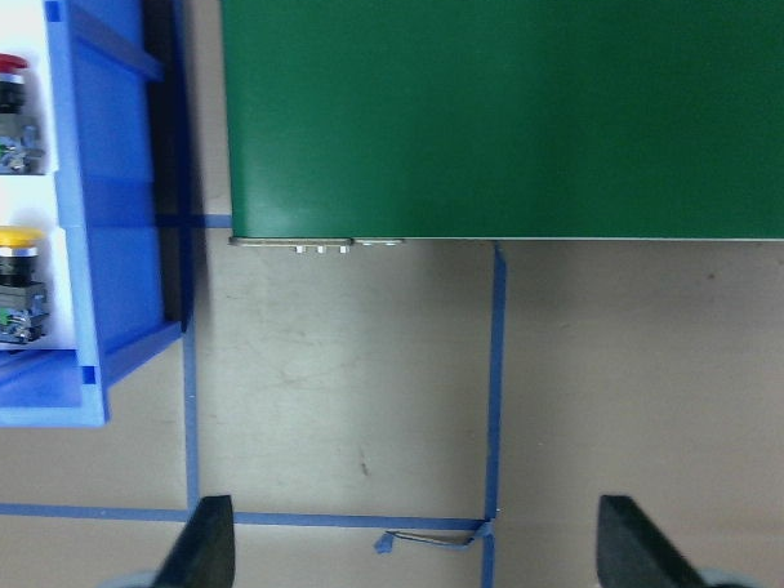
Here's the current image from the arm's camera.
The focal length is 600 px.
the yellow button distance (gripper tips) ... 37 centimeters
